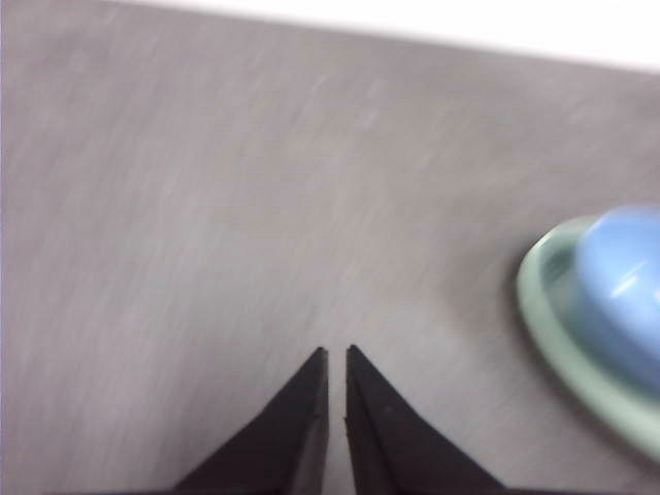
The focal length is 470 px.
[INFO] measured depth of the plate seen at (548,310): 29.6 cm
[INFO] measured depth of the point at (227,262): 29.9 cm
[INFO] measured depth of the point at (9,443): 20.0 cm
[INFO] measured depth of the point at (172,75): 47.4 cm
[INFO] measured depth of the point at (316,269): 30.7 cm
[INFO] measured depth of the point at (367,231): 34.5 cm
